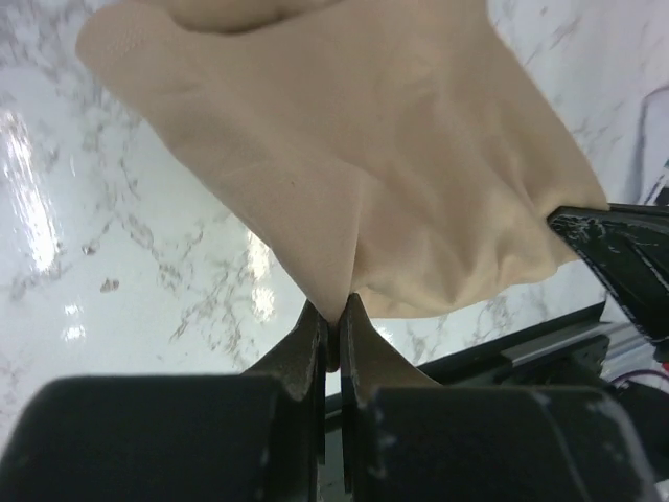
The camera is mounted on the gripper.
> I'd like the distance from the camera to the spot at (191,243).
I'd estimate 26.2 cm.
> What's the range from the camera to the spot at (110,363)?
It's about 26.4 cm away.
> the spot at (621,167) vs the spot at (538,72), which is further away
That's the spot at (621,167).
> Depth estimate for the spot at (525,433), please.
3.2 cm, roughly.
